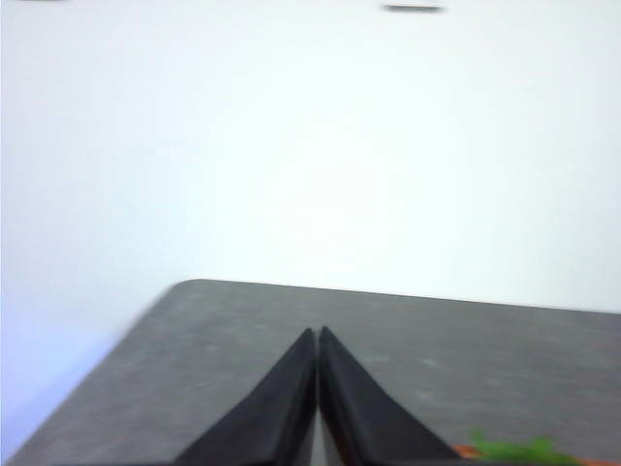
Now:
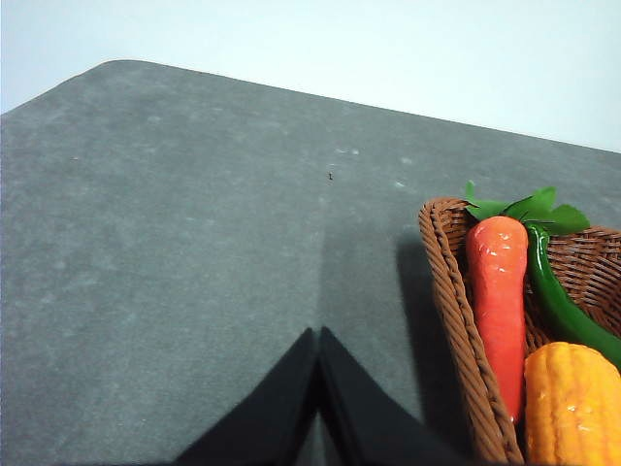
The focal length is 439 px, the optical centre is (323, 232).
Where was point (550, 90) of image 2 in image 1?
[556, 267]
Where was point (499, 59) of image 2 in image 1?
[501, 247]
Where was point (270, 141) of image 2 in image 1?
hidden
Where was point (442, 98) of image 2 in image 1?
[458, 282]
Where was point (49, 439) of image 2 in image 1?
out of view
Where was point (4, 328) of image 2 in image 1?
out of view
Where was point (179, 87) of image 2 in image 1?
[230, 305]
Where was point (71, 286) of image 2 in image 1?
out of view
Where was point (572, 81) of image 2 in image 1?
[575, 257]
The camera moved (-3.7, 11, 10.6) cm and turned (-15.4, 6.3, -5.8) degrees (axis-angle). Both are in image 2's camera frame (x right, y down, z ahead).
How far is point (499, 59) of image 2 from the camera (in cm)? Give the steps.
Same point in image 1: (501, 247)
Lens distortion: small
Without the rotation = (501, 247) rotated by (15.4, -6.3, 5.8) degrees = (454, 144)
Disparity in y = 144 − 59 = 85 px
Pixels from centre = 144 − 232 = -88 px
Depth = (focal length × move down − pixels from centre × move ahead) ÷ disparity = (439 × 11 − (-88) × 10.6) ÷ 85 = (4829 − (-932.8)) ÷ 85 = 5761.8 ÷ 85 = 67.8 cm
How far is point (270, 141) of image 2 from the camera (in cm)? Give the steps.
Same point in image 1: hidden, so can't triangulate
Estimated depth ≈ 53.2 cm
